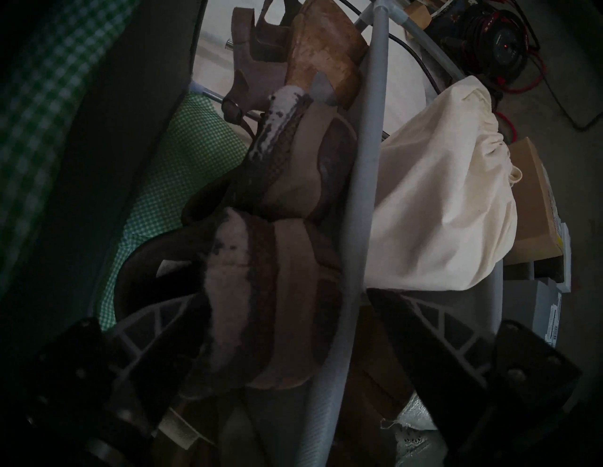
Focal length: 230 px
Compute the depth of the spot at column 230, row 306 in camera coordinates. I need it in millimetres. 73 millimetres.
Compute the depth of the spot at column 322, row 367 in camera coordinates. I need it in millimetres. 90 millimetres.
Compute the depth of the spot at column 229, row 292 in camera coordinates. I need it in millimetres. 74 millimetres.
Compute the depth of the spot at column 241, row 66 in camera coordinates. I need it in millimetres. 159 millimetres.
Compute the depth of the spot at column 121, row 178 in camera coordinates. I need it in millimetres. 216 millimetres.
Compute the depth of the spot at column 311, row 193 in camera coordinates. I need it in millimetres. 121 millimetres.
